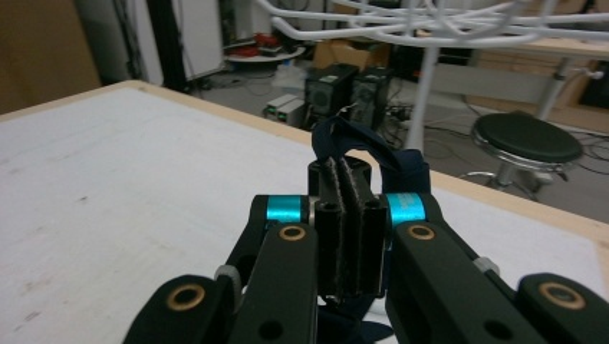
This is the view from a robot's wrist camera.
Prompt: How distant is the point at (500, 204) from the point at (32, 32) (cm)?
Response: 201.1cm

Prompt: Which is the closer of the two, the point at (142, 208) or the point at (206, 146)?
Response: the point at (142, 208)

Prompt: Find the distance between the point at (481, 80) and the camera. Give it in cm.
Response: 165.4cm

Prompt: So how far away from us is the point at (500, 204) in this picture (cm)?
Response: 36.5cm

